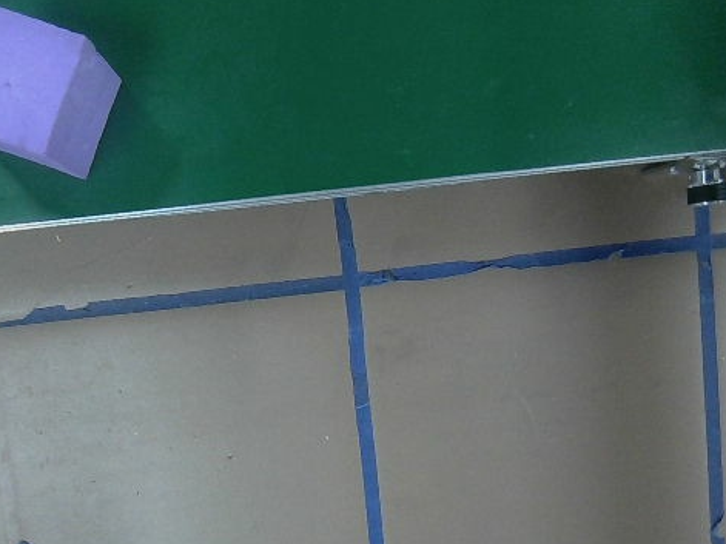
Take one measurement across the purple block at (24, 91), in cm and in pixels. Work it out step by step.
Physical span ≈ 6.2 cm
Opposite edges: (4, 151), (48, 25)
Span in the image = √((48 − 4)² + (151 − 25)²) = 133 px
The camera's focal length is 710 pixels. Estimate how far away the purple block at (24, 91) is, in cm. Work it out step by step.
Distance from the camera = focal length × physical span ÷ span in the image = 710 × 6.2 ÷ 133 = 33.1 cm
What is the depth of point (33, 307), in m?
0.472
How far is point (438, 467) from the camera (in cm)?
49.0
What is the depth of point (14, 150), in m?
0.340
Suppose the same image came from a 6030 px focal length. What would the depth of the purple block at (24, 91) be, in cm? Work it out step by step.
Distance from the camera = focal length × physical span ÷ span in the image = 6030 × 6.2 ÷ 133 = 281.1 cm
